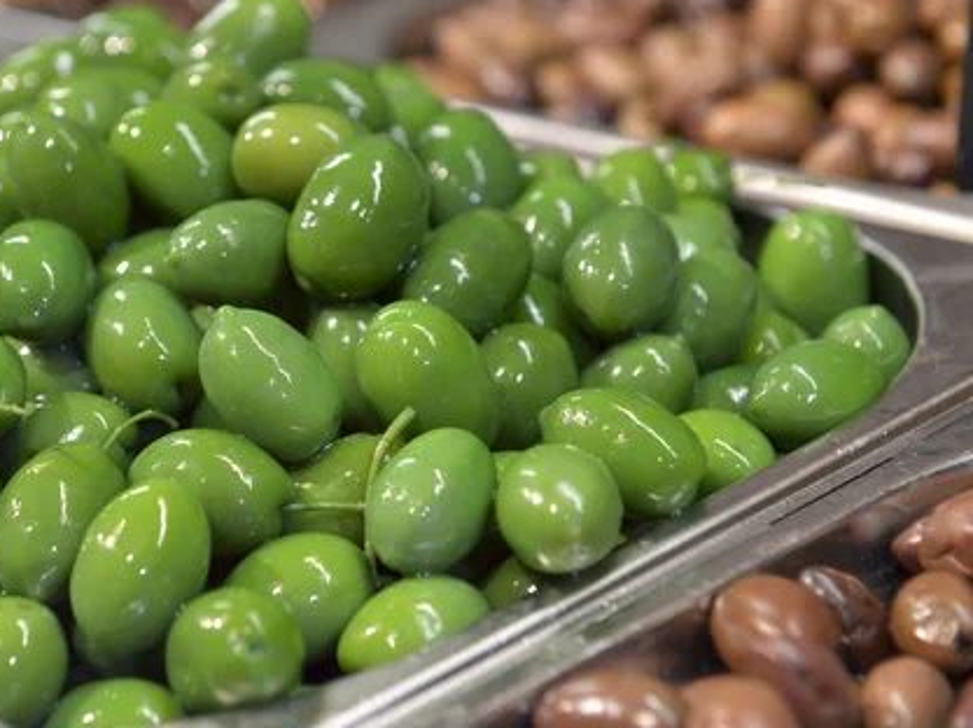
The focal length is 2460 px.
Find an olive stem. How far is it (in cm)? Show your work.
Location: (376, 467)
Edge pixels: (372, 575), (400, 411)
Size in pixels = sqrt((400 - 372)**2 + (575 - 411)**2) = 166 px
Real size ~ 2.8 cm
Distance from the camera = focal length * real size / size in pixels = 2460 * 2.8 / 166 = 41.5 cm
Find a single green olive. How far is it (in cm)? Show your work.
Location: (631, 446)
Edge pixels: (561, 397), (696, 491)
Size in pixels = sqrt((696 - 561)**2 + (491 - 397)**2) = 165 px
Real size ~ 2.7 cm
Distance from the camera = focal length * real size / size in pixels = 2460 * 2.7 / 165 = 40.3 cm
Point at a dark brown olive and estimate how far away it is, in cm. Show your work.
Location: (768, 619)
Edge pixels: (710, 621), (836, 614)
Size in pixels = sqrt((836 - 710)**2 + (621 - 614)**2) = 126 px
Real size ~ 1.9 cm
Distance from the camera = focal length * real size / size in pixels = 2460 * 1.9 / 126 = 37.1 cm
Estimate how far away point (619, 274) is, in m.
0.44
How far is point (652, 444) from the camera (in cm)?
40.1
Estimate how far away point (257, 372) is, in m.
0.41
